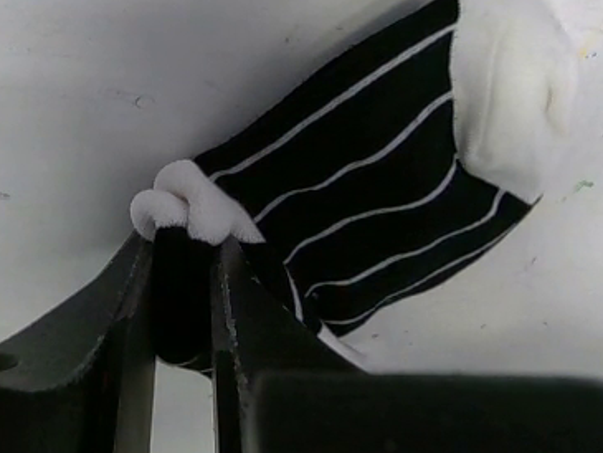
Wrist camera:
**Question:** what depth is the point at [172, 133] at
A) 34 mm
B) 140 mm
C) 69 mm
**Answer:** B) 140 mm

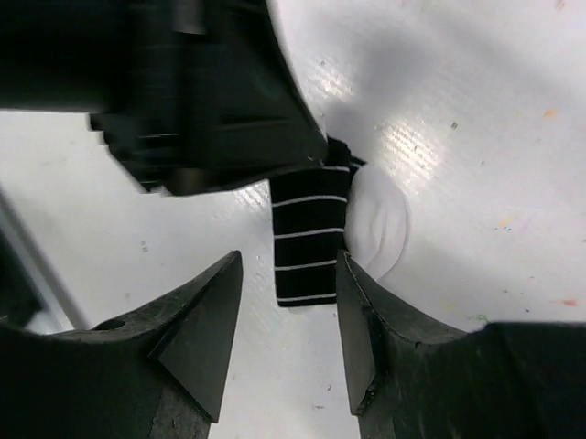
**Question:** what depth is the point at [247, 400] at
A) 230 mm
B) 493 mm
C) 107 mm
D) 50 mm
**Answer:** A) 230 mm

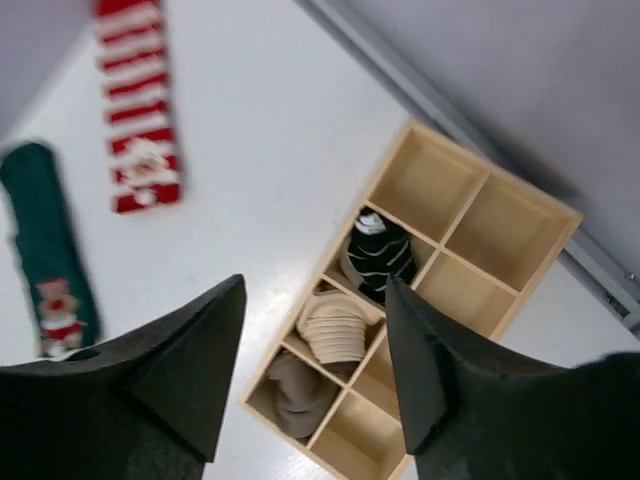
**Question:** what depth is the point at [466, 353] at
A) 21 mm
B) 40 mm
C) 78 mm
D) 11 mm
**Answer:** C) 78 mm

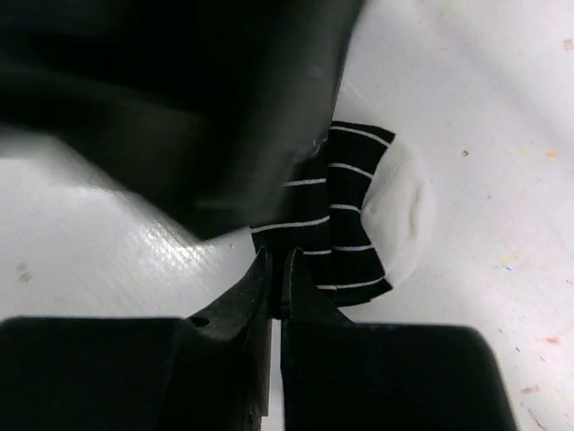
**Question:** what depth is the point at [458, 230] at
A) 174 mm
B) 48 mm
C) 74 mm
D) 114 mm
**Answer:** A) 174 mm

